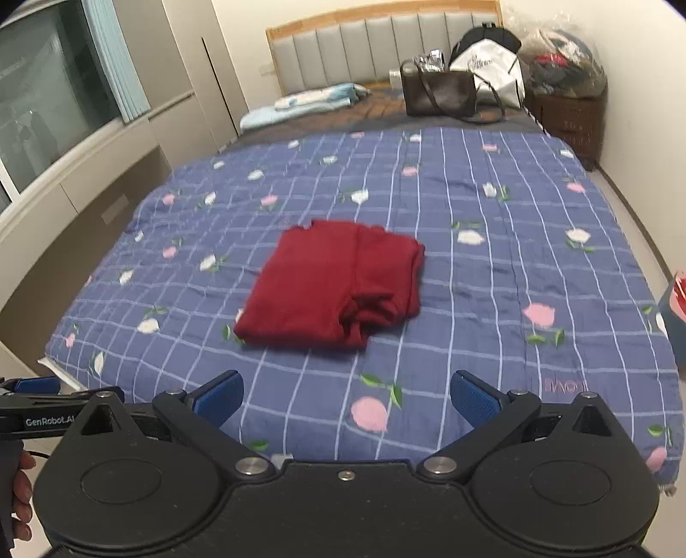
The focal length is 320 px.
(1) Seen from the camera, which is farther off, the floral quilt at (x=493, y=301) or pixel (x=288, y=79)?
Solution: pixel (x=288, y=79)
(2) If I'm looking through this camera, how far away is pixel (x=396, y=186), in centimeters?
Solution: 72.3
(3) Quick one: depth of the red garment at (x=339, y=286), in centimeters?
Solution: 47.5
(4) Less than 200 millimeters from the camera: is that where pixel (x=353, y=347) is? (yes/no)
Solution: no
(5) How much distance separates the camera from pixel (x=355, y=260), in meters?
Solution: 0.512
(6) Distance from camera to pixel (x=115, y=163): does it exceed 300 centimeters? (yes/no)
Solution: no
